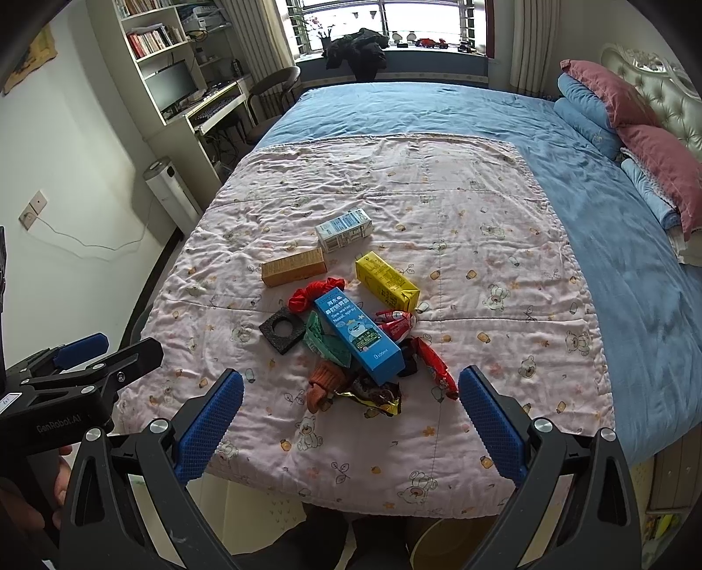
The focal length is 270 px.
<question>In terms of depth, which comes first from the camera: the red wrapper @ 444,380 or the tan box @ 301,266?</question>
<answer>The red wrapper</answer>
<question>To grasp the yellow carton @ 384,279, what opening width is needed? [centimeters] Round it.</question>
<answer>About 6 cm</answer>
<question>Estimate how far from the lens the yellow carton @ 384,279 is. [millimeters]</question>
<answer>About 439 mm</answer>
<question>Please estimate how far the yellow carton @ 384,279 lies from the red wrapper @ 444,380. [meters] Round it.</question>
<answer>About 0.19 m</answer>
